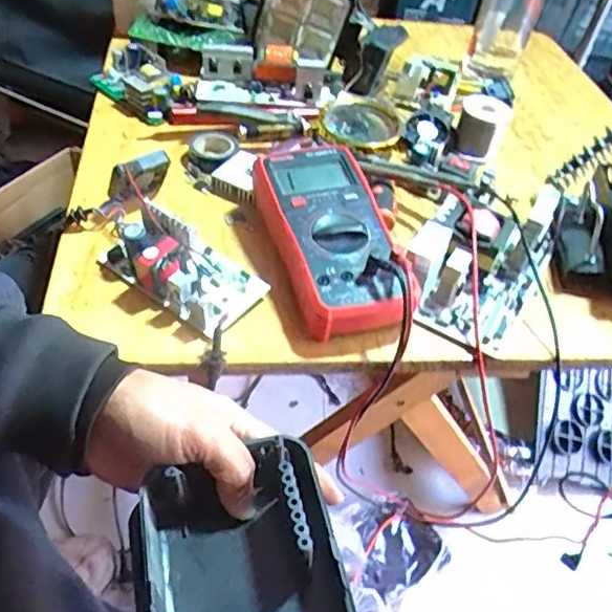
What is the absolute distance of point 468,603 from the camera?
0.837 meters

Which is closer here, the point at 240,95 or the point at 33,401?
the point at 33,401

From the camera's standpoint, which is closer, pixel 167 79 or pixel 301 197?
pixel 301 197

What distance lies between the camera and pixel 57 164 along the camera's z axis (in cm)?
113.9

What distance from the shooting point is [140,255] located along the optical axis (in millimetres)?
438

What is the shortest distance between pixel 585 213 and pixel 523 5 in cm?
35.0

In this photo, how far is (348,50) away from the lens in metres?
0.694

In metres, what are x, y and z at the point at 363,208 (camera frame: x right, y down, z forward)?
(0.047, -0.080, 0.487)

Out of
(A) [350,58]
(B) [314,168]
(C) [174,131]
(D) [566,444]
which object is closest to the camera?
(B) [314,168]

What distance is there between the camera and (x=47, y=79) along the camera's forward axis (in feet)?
3.744

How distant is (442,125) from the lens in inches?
25.46

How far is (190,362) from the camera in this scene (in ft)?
1.393

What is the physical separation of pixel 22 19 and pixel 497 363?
1.110m

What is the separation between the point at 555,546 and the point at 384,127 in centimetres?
64.5

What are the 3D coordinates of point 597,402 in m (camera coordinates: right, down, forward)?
(0.493, 0.164, 1.003)

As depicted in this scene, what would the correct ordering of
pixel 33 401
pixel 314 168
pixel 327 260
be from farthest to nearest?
1. pixel 314 168
2. pixel 327 260
3. pixel 33 401

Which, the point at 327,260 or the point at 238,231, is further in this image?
the point at 238,231

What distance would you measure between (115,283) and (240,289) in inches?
3.85

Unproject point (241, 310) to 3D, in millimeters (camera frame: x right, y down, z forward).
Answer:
(-50, 4, 457)

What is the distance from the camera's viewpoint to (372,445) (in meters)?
1.028

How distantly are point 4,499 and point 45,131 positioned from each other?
3.649 ft

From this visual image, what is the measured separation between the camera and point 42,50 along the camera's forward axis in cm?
112.5

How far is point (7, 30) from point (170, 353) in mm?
1014
